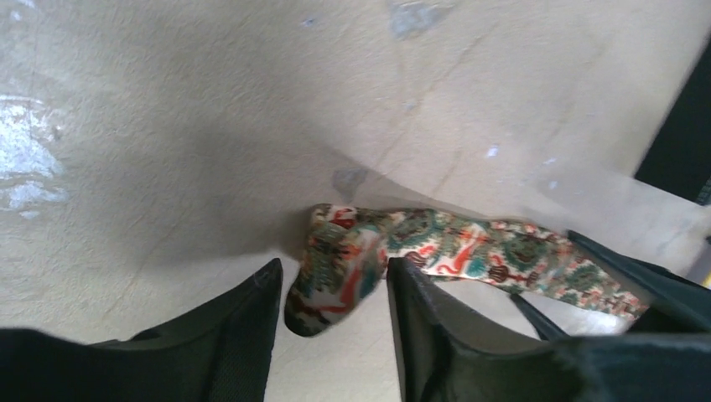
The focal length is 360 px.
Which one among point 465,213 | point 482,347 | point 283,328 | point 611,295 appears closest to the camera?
point 482,347

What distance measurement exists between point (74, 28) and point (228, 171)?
0.189ft

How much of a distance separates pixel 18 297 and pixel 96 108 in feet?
0.23

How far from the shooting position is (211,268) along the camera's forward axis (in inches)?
5.81

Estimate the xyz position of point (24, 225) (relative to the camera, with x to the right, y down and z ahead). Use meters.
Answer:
(-0.104, 0.007, 0.110)

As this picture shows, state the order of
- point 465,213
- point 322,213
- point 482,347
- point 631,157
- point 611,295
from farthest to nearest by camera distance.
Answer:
point 611,295
point 631,157
point 465,213
point 322,213
point 482,347

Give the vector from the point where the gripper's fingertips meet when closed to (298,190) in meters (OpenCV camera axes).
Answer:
(-0.018, -0.031, 0.001)

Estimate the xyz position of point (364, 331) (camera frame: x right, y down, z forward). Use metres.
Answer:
(0.002, 0.076, 0.216)

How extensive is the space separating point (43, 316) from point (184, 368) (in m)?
0.10

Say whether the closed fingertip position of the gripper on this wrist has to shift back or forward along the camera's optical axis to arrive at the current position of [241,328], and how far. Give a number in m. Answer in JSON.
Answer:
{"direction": "back", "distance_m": 0.053}

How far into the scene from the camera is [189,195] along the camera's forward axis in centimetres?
12.9

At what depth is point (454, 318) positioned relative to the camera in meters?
0.09

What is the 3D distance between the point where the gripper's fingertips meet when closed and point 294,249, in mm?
27

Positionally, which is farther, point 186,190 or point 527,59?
point 527,59

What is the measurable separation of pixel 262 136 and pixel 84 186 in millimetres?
58

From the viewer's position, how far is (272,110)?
129mm

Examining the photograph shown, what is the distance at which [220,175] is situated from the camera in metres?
0.13

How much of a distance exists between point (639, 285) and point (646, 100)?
5.51 inches

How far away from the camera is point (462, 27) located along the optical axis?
0.485 feet

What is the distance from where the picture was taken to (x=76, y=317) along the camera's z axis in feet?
0.43

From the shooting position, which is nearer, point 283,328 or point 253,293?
point 253,293

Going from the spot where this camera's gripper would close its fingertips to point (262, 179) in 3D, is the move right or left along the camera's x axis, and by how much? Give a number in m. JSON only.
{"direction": "left", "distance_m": 0.030}

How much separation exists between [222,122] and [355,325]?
0.14 metres

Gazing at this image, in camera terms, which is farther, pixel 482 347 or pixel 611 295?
pixel 611 295

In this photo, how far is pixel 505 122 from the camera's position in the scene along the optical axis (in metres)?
0.19

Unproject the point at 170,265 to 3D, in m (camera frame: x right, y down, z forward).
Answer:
(-0.074, 0.023, 0.138)

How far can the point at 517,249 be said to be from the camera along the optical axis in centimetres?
23.7
